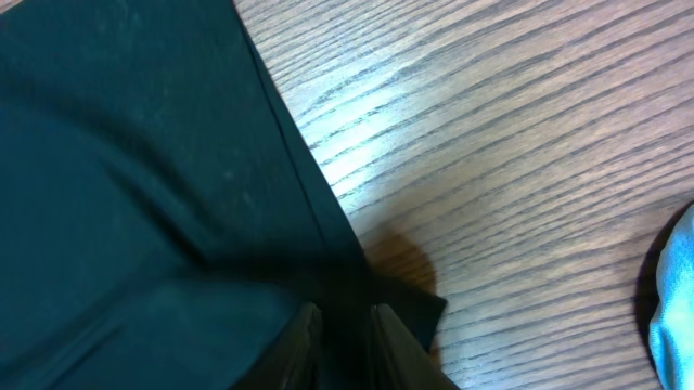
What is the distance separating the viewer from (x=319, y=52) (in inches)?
7.05

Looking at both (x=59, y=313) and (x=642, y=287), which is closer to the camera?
(x=642, y=287)

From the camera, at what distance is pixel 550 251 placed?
17.4cm

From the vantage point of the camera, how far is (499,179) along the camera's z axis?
6.84 inches

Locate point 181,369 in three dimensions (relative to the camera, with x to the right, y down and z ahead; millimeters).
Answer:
(-96, 104, 206)

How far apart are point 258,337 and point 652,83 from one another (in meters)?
0.233

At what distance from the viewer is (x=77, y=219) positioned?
206 millimetres

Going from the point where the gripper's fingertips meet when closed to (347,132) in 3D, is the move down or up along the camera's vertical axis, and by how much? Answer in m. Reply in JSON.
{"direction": "up", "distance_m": 0.066}

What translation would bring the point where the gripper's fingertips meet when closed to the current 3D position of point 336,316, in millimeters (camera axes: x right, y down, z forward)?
(-4, 30, 90)

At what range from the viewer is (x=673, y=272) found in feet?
0.496

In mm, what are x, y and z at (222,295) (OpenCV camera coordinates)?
(-67, 56, 193)

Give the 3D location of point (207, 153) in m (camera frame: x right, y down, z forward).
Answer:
(-0.074, -0.022, 0.191)

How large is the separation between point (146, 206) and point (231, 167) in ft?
0.184

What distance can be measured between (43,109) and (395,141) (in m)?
0.202

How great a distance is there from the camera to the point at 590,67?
0.537 ft

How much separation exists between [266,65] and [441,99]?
92 mm

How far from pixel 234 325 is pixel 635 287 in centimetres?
20.7

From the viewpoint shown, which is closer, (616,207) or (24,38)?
(616,207)

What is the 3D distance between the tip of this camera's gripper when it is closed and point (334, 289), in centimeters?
9.3

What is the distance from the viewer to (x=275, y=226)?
19.0cm

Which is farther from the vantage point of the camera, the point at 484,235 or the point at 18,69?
the point at 18,69

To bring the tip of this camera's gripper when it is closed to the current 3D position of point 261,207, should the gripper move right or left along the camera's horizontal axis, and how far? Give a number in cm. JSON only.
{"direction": "left", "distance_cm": 4.4}

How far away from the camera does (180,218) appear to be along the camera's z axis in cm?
19.7

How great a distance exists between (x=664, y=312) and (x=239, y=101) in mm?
221

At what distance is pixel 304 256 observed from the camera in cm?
19.0
